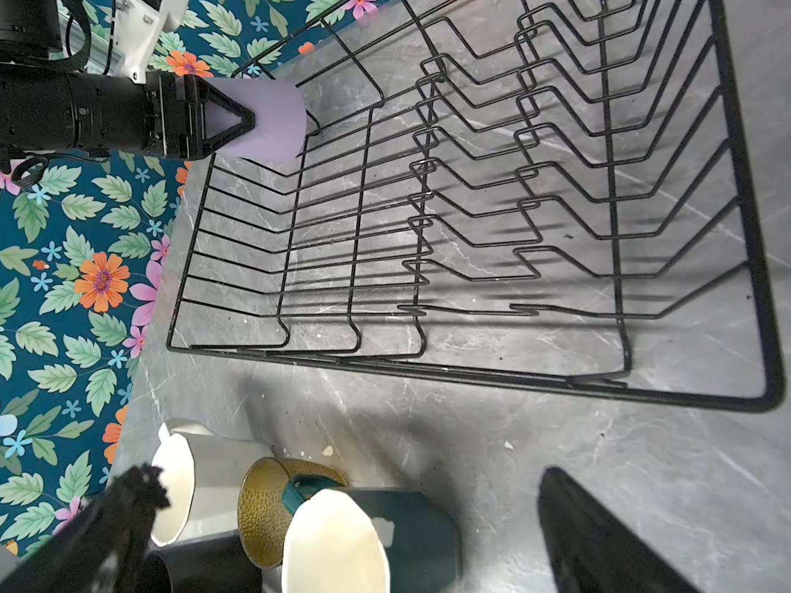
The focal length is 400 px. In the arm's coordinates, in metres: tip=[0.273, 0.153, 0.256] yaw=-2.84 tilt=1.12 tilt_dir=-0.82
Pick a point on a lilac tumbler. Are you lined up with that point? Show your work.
Lilac tumbler: pixel (275, 118)
Going straight down, the gripper lands at: (594, 481)
Offset right in the picture: about -0.187 m
Offset up in the picture: about 0.322 m
Picture right, in the arm's axes = (cos(yaw), sin(yaw)) = (cos(-2.84), sin(-2.84)) = (-0.955, -0.297)
Picture up, in the arm's axes = (-sin(yaw), cos(yaw)) = (0.297, -0.955)
Move = offset right * picture right + offset up * picture up = -0.187 * (-0.955, -0.297) + 0.322 * (0.297, -0.955) = (0.274, -0.252) m
Target = tip + move = (0.273, 0.153) + (0.274, -0.252) = (0.547, -0.099) m
Length of the move = sqrt(0.274^2 + (-0.252)^2) = 0.372 m
Lined up (within 0.02 m)? 0.372 >= 0.02, so no
